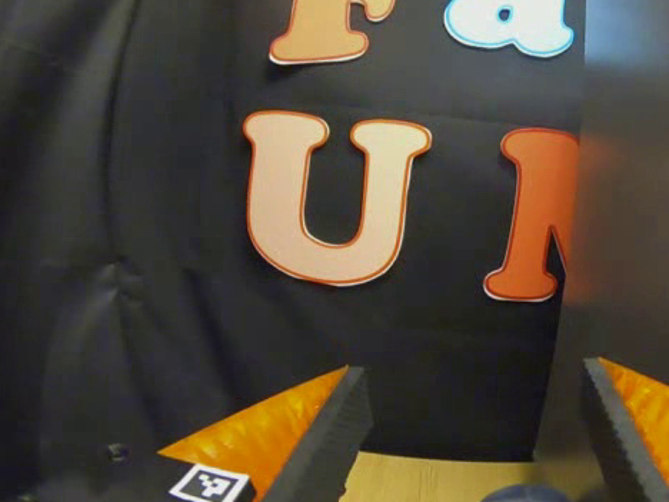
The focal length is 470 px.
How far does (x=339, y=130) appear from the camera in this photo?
2.339 ft

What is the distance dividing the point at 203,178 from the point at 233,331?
31.1 centimetres

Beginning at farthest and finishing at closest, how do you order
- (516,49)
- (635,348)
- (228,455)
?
(516,49)
(635,348)
(228,455)

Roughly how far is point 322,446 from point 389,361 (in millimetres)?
645

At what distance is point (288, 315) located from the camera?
0.782 metres

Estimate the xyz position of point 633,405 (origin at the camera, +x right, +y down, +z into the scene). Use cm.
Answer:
(8.3, 5.9, 11.0)

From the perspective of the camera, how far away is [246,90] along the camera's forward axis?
2.473ft

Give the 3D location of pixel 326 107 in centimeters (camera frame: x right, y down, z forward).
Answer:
(-2.0, -26.0, 71.6)

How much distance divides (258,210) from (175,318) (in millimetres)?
295

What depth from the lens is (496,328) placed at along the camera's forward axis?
26.88 inches

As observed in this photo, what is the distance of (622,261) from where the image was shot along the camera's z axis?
35.0 cm

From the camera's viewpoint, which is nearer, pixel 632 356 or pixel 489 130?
pixel 632 356

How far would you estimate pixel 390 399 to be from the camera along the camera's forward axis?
75.8 centimetres

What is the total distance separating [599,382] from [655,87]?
0.306 meters

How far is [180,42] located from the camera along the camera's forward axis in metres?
0.770

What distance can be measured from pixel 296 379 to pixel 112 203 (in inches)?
19.47

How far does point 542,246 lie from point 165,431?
2.846 feet

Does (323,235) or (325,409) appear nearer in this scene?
(325,409)

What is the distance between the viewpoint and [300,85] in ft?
2.380

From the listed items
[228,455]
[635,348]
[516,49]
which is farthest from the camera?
[516,49]

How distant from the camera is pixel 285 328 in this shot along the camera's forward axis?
0.790m

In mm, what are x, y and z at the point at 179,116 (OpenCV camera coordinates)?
(-301, -259, 786)
